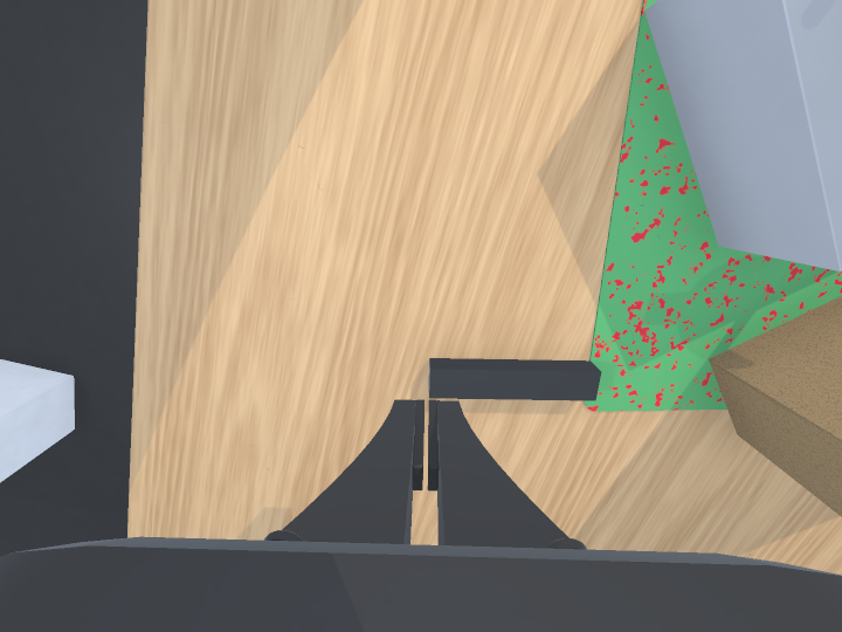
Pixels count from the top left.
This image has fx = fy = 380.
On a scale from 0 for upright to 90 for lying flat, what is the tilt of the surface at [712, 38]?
0 degrees
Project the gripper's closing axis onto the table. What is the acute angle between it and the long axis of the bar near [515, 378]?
1 degree
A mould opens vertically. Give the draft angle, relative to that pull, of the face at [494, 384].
90 degrees
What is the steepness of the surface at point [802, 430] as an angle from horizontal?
90 degrees
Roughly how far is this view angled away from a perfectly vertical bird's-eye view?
19 degrees
